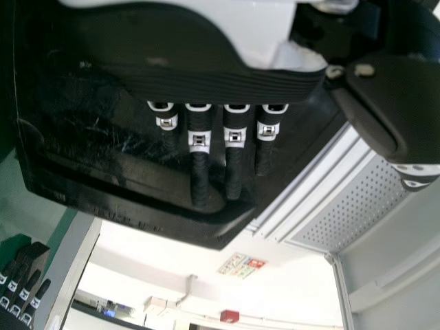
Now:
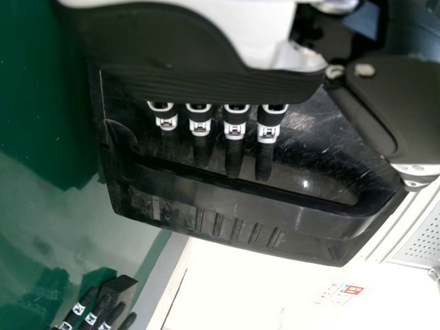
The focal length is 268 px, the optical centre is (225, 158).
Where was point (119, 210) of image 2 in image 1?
[31, 189]
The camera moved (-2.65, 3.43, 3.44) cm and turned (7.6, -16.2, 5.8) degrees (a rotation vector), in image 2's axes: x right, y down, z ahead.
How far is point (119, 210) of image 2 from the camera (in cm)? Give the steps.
In image 1: (31, 189)
Lens distortion: too large to triangulate
Depth by eye ≈ 23.2 cm
